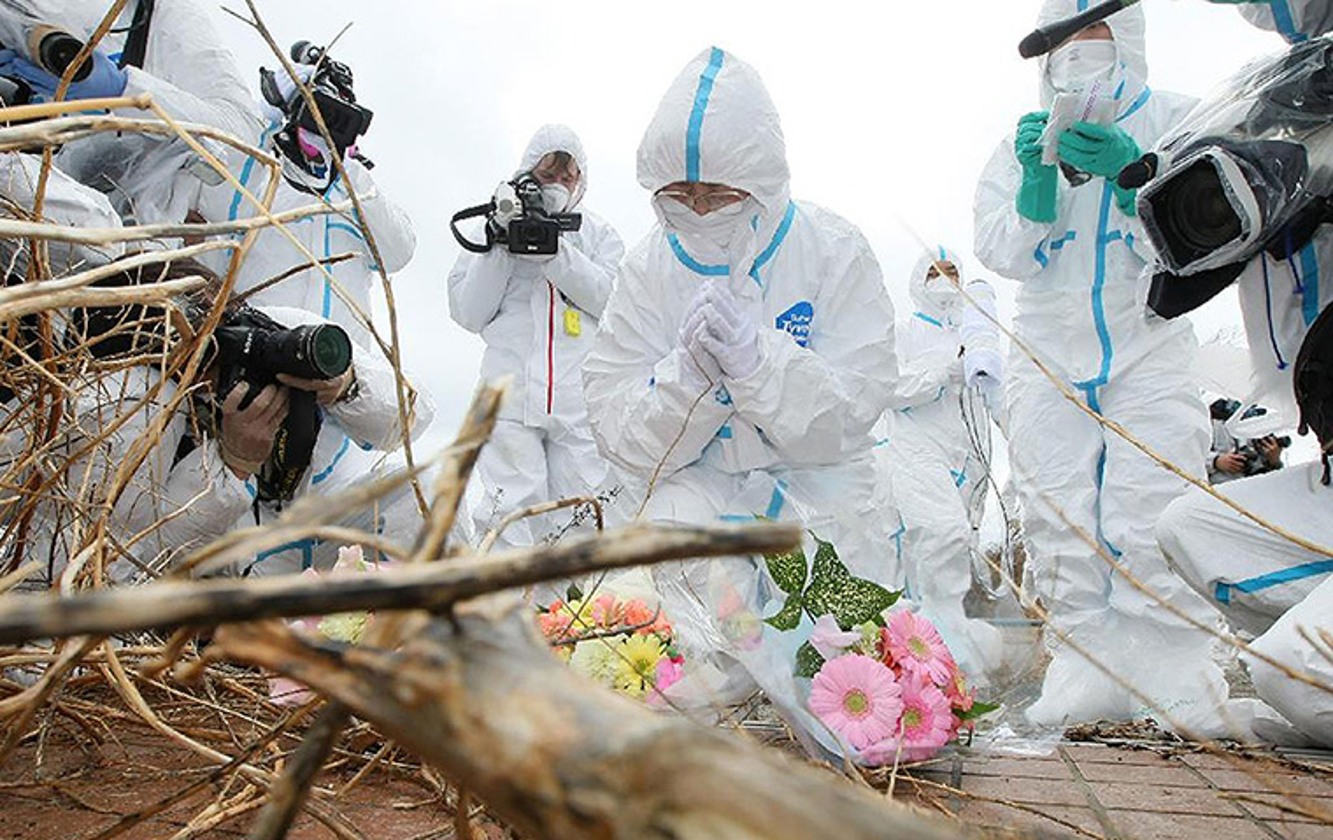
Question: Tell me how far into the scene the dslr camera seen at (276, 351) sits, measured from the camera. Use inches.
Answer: 85.1 in

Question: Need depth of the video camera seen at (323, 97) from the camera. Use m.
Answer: 2.824 m

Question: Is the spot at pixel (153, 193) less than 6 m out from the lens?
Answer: yes

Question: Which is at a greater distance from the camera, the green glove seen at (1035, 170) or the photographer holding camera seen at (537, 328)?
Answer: the photographer holding camera

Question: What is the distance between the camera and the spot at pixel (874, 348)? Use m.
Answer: 2.812 m

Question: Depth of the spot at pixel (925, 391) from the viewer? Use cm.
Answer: 456.9 cm

